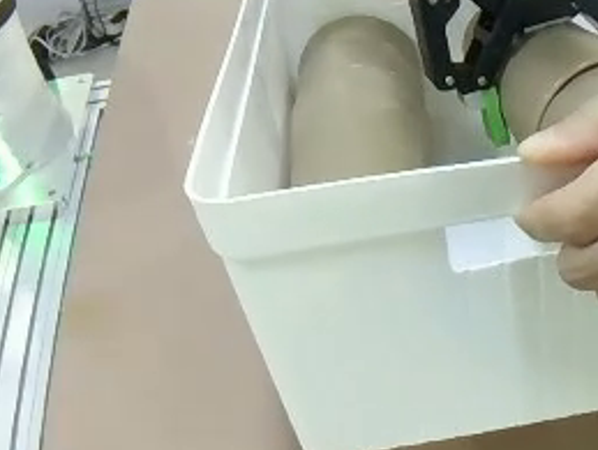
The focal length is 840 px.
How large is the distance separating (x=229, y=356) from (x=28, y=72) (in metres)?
0.516

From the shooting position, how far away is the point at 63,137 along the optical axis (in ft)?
3.232

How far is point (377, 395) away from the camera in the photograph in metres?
0.383

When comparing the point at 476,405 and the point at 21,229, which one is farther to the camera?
the point at 21,229

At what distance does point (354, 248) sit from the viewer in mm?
333

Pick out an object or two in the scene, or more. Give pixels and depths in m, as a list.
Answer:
- basket (409, 333): 0.359 m

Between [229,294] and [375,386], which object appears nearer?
[375,386]

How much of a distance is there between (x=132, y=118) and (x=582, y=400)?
0.530 m

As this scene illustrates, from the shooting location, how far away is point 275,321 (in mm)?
356

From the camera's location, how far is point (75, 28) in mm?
2599

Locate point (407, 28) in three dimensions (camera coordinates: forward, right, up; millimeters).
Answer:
(571, 74, 139)

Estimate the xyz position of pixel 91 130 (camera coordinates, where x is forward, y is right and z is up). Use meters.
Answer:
(1.017, -0.263, 0.119)

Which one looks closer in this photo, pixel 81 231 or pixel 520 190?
pixel 520 190

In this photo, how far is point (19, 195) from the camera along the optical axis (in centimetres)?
93.9

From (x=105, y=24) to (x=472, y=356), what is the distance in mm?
2440

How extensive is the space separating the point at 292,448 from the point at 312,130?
0.664 ft

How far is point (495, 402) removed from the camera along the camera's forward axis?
38.7 centimetres

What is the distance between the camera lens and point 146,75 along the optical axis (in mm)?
828
